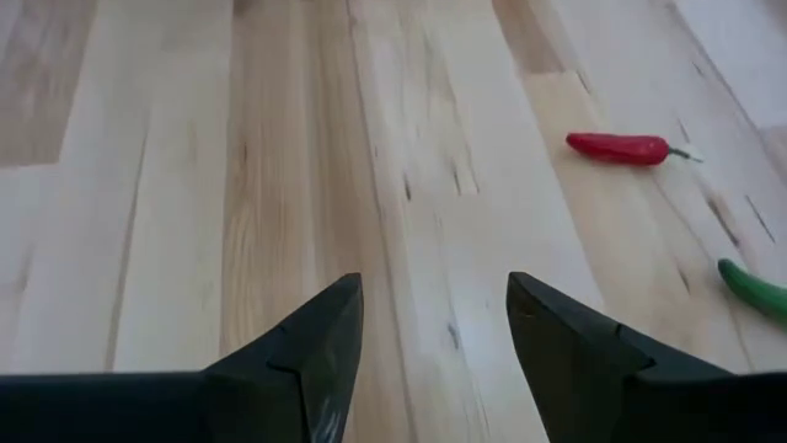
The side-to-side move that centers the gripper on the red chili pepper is 0.112 m to the right.
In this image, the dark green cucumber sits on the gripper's right.
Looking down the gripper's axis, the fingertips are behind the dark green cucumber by 0.062 m.
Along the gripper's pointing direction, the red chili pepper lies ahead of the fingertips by 0.116 m.
